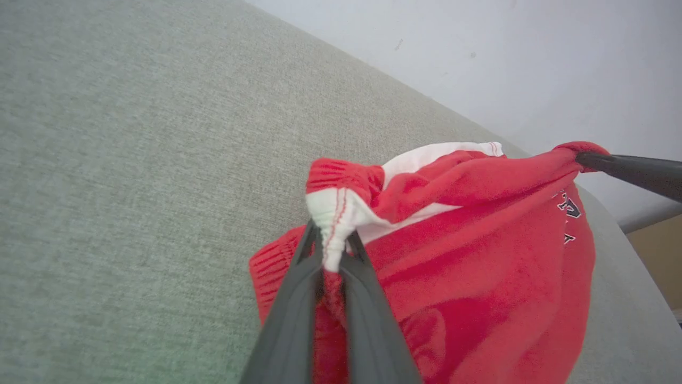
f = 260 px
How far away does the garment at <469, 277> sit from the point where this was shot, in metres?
about 0.15 metres
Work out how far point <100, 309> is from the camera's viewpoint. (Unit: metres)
about 0.09 metres
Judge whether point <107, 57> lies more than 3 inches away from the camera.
yes
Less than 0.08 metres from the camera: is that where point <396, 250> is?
no
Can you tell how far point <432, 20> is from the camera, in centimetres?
about 41 centimetres
